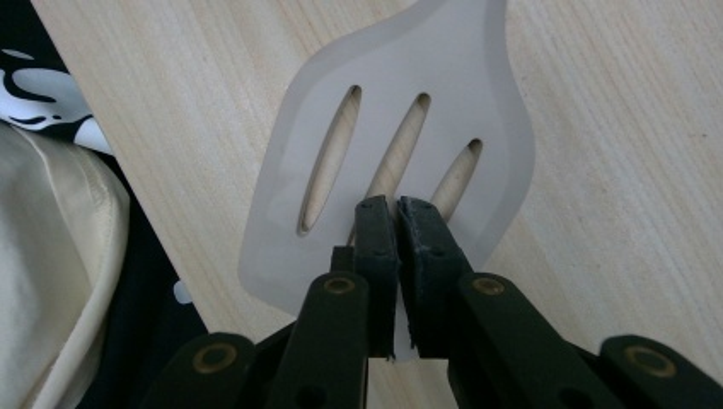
**Question:** From where this photo was taken, how far away is point (410, 186)?
(A) 3.5 cm
(B) 6.3 cm
(C) 20.7 cm
(D) 11.4 cm
**Answer:** D

**Question:** Give me the range from the camera to point (483, 183).
(A) 5.2 cm
(B) 11.2 cm
(C) 2.5 cm
(D) 23.8 cm
**Answer:** B

**Question:** Is it point (386, 263) or point (242, 17) that's farther from the camera?
(A) point (386, 263)
(B) point (242, 17)
**Answer:** B

**Question:** Point (456, 372) further away than point (693, 314)?
(A) Yes
(B) No
**Answer:** B

